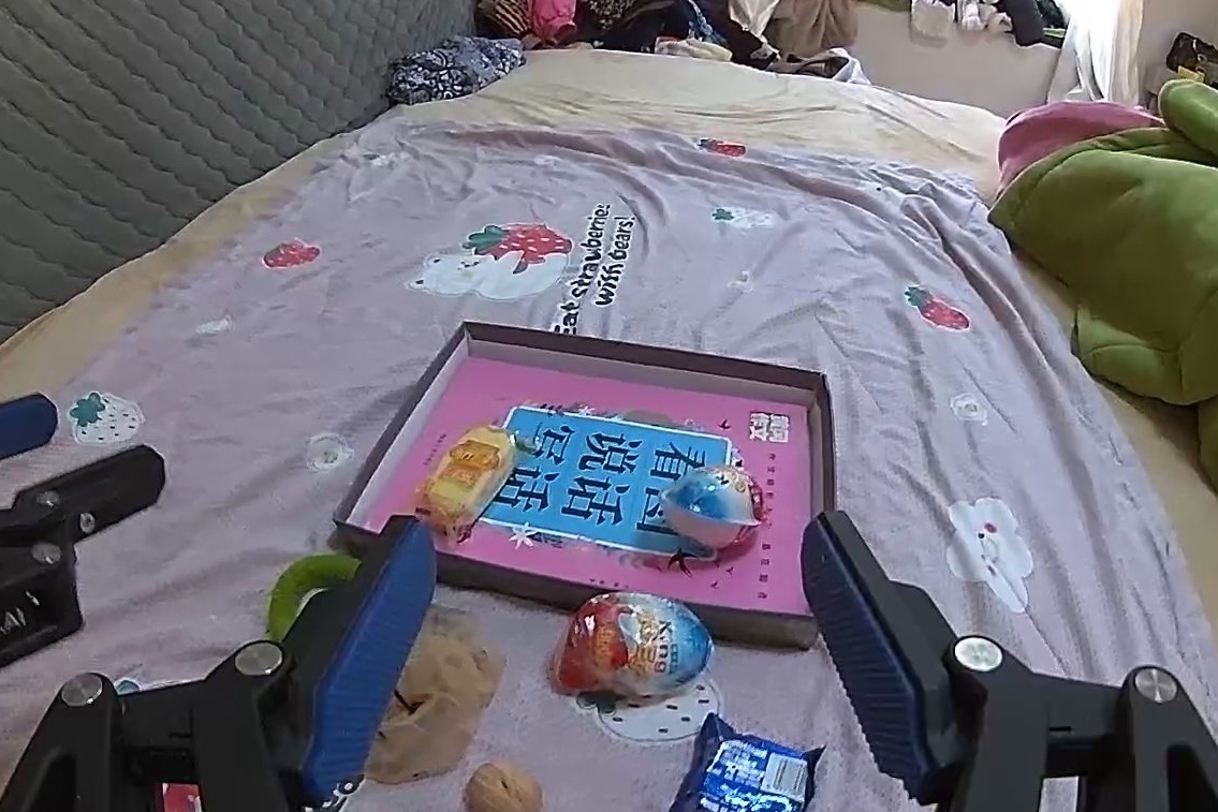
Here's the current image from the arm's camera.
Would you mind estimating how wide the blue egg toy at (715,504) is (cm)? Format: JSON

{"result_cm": 5.2}

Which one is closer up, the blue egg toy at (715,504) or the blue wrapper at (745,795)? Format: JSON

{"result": "blue wrapper"}

